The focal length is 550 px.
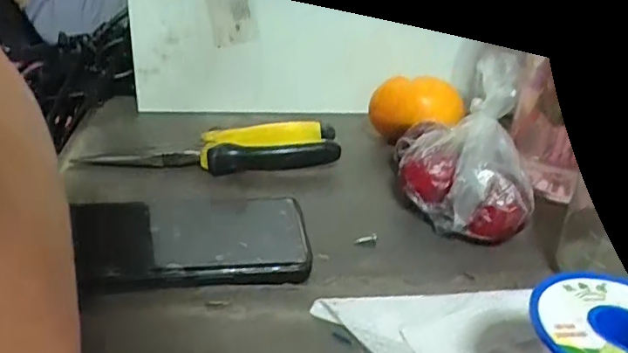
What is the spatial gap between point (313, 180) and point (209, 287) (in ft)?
0.466

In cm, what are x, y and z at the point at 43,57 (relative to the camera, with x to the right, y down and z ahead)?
(-28.8, -12.7, 58.5)

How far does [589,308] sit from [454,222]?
13.7 centimetres

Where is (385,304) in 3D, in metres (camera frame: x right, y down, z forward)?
(0.037, 0.066, 0.284)

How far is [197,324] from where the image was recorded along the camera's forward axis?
0.882ft

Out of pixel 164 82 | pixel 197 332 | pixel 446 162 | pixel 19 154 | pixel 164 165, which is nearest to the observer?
pixel 19 154

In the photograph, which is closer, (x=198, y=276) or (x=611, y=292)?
(x=611, y=292)

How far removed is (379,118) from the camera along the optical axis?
460mm

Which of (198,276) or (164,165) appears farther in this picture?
(164,165)

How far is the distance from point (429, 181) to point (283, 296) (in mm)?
128

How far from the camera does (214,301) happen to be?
0.924ft

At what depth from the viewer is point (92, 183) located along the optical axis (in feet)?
1.236

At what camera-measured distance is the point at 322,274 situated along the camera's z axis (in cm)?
30.6

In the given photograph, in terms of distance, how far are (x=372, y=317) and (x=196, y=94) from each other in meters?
0.354

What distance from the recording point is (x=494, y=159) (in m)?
0.346

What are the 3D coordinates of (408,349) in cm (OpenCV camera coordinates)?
(4.5, 8.2, 25.9)

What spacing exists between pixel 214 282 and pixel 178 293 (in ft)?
0.062

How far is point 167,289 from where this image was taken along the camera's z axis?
0.283 metres

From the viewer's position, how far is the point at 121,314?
0.268 m

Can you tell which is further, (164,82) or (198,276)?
(164,82)

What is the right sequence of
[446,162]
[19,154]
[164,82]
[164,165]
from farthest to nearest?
[164,82] → [164,165] → [446,162] → [19,154]

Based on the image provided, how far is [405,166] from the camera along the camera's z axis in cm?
37.4

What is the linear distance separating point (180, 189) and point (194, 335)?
13.9 cm
